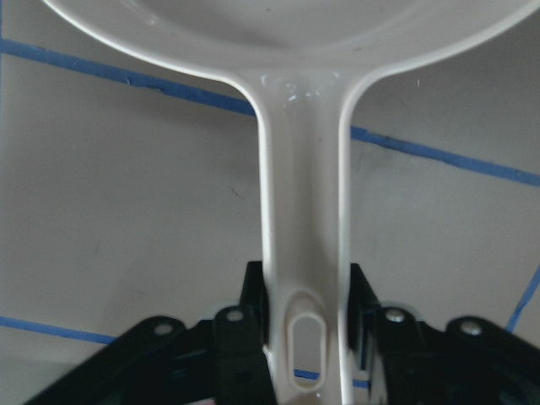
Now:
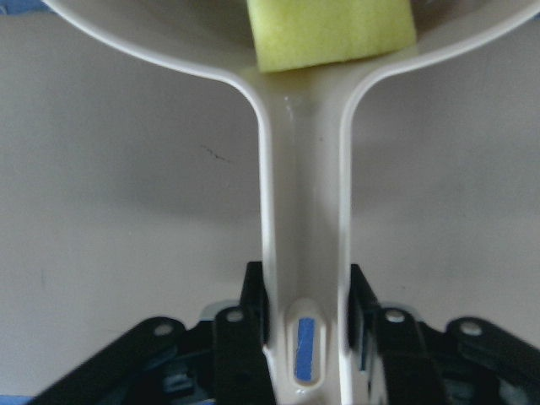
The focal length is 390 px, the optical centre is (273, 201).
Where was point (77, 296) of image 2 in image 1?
[133, 279]
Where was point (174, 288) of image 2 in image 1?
[197, 287]
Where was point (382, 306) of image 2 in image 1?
on the gripper
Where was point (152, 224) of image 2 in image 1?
[195, 244]
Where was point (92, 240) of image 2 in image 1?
[154, 247]
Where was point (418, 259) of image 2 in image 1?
hidden
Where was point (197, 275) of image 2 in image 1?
[214, 281]
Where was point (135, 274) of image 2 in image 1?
[175, 273]
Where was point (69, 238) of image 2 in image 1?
[140, 242]
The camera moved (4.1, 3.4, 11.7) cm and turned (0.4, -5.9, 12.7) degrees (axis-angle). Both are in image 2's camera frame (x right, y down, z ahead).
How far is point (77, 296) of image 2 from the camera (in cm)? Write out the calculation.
In image 1: (133, 279)
Lens distortion: small
Corrected for the turn = (133, 279) rotated by (-0.4, 5.9, -12.7) degrees = (196, 303)
Disparity in x = 196 - 77 = 119 px
Pixels from centre = 196 - 273 = -77 px
Depth = (focal length * move right - pixels from centre * move ahead) / disparity = (390 * 4.1 - (-77) * 11.7) / 119 = (1599 - (-900.9)) / 119 = 2499.9 / 119 = 21.0 cm
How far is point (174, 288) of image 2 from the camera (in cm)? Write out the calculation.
In image 1: (197, 287)
Lens distortion: small
Corrected for the turn = (197, 287) rotated by (-0.4, 5.9, -12.7) degrees = (258, 299)
Disparity in x = 258 - 174 = 84 px
Pixels from centre = 258 - 273 = -15 px
Depth = (focal length * move right - pixels from centre * move ahead) / disparity = (390 * 4.1 - (-15) * 11.7) / 84 = (1599 - (-175.5)) / 84 = 1774.5 / 84 = 21.1 cm
